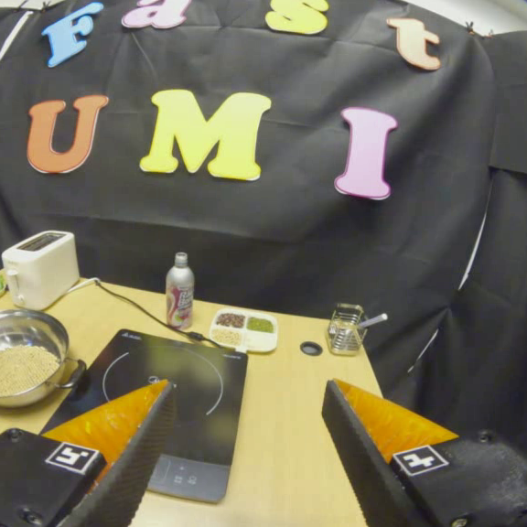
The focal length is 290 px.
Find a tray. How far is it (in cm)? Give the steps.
Position in the image: (256, 341)
Endpoints: (211, 325), (277, 335)
Size in the image = √((277 - 211)² + (335 - 325)²) = 67 px
Actual size ≈ 16.3 cm
Distance = focal length · actual size / size in the image = 290 · 16.3 / 67 = 70.6 cm
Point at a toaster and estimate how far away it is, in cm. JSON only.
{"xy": [40, 265], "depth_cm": 61.4}
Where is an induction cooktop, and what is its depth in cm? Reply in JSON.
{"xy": [142, 357], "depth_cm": 51.3}
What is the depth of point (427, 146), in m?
0.696
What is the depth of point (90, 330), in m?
0.621
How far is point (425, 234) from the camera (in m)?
0.799
